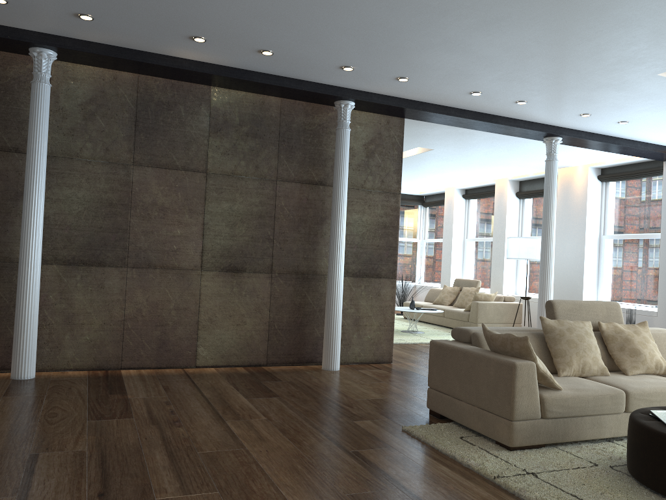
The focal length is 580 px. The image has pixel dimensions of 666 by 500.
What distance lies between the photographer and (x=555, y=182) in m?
7.38

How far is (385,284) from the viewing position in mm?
6757

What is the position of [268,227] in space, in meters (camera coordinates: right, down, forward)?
(-0.69, -0.24, 6.20)

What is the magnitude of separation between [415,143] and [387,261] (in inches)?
104

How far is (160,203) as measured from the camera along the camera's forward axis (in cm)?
576

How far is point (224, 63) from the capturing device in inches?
217

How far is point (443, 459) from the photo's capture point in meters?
3.50

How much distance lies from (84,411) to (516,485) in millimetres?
2951

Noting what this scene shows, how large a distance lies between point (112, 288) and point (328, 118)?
292 cm

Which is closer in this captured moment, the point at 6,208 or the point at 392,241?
the point at 6,208

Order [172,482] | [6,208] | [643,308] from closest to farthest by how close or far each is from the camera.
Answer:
1. [172,482]
2. [6,208]
3. [643,308]

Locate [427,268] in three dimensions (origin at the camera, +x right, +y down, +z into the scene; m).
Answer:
(2.44, 0.48, 14.90)

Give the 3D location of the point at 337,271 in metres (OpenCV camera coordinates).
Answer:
(0.05, 0.23, 6.18)

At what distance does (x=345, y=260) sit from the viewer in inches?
258

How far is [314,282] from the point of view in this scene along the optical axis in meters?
6.41

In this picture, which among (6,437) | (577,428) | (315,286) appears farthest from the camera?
(315,286)

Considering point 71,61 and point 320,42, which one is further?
point 71,61

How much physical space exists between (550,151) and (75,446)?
20.9ft

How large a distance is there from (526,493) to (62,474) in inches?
94.3

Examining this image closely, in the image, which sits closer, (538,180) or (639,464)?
(639,464)

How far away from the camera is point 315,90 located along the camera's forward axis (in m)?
5.94

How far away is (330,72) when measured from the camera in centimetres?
561

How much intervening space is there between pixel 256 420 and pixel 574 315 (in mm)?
2721
